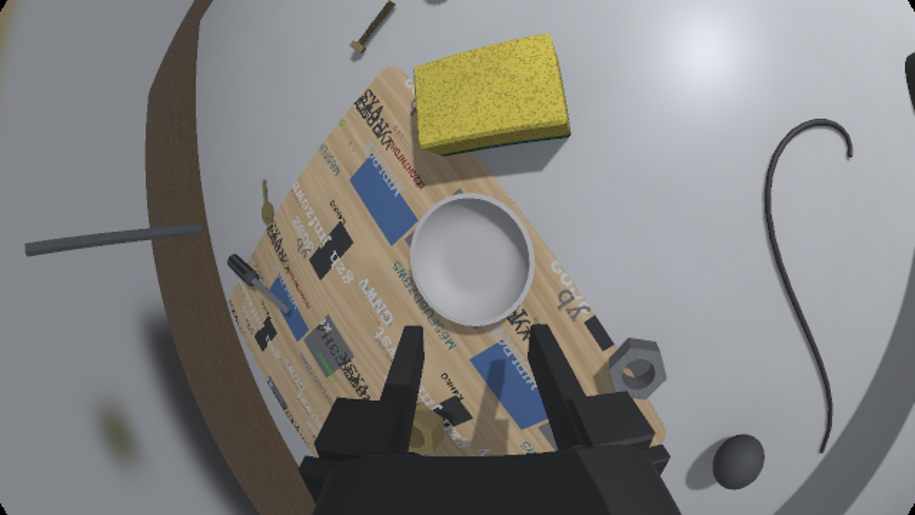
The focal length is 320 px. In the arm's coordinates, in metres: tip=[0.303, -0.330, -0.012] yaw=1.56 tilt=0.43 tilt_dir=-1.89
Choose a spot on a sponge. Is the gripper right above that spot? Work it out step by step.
Sponge: at (491, 97)
Going straight down, the gripper lands at: (507, 311)
Error right in the picture: about -0.006 m
Error up in the picture: about 0.121 m
Picture right, in the arm's axes = (cos(yaw), sin(yaw)) = (cos(1.56), sin(1.56)) = (0.011, 1.000)
Picture up, in the arm's axes = (-sin(yaw), cos(yaw)) = (-1.000, 0.011)
Move = error right * picture right + error up * picture up = -0.006 * (0.011, 1.000) + 0.121 * (-1.000, 0.011) = (-0.121, -0.005) m
Target = tip + move = (0.303, -0.330) + (-0.121, -0.005) = (0.182, -0.335) m
Length of the move = sqrt((-0.121)^2 + (-0.005)^2) = 0.121 m
Lined up (within 0.02 m)? 0.121 >= 0.02, so no
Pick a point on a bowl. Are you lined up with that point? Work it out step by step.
Bowl: at (472, 259)
Going straight down, the gripper lands at: (507, 311)
Error right in the picture: about -0.028 m
Error up in the picture: about 0.028 m
Picture right, in the arm's axes = (cos(yaw), sin(yaw)) = (cos(1.56), sin(1.56)) = (0.011, 1.000)
Picture up, in the arm's axes = (-sin(yaw), cos(yaw)) = (-1.000, 0.011)
Move = error right * picture right + error up * picture up = -0.028 * (0.011, 1.000) + 0.028 * (-1.000, 0.011) = (-0.028, -0.028) m
Target = tip + move = (0.303, -0.330) + (-0.028, -0.028) = (0.275, -0.358) m
Length of the move = sqrt((-0.028)^2 + (-0.028)^2) = 0.040 m
Lined up (within 0.02 m)? 0.040 >= 0.02, so no
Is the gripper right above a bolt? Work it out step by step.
Bolt: at (372, 29)
Going straight down, the gripper lands at: (507, 311)
Error right in the picture: about -0.114 m
Error up in the picture: about 0.215 m
Picture right, in the arm's axes = (cos(yaw), sin(yaw)) = (cos(1.56), sin(1.56)) = (0.011, 1.000)
Picture up, in the arm's axes = (-sin(yaw), cos(yaw)) = (-1.000, 0.011)
Move = error right * picture right + error up * picture up = -0.114 * (0.011, 1.000) + 0.215 * (-1.000, 0.011) = (-0.216, -0.112) m
Target = tip + move = (0.303, -0.330) + (-0.216, -0.112) = (0.087, -0.442) m
Length of the move = sqrt((-0.216)^2 + (-0.112)^2) = 0.243 m
Lined up (within 0.02 m)? 0.243 >= 0.02, so no
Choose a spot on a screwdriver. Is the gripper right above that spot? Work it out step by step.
Screwdriver: at (253, 279)
Going straight down, the gripper lands at: (507, 311)
Error right in the picture: about -0.281 m
Error up in the picture: about -0.008 m (as if seen from straight overhead; perspective puts the point's pixel above the landing spot)
Picture right, in the arm's axes = (cos(yaw), sin(yaw)) = (cos(1.56), sin(1.56)) = (0.011, 1.000)
Picture up, in the arm's axes = (-sin(yaw), cos(yaw)) = (-1.000, 0.011)
Move = error right * picture right + error up * picture up = -0.281 * (0.011, 1.000) + (-0.008) * (-1.000, 0.011) = (0.005, -0.281) m
Target = tip + move = (0.303, -0.330) + (0.005, -0.281) = (0.308, -0.611) m
Length of the move = sqrt(0.005^2 + (-0.281)^2) = 0.281 m
Lined up (within 0.02 m)? 0.281 >= 0.02, so no
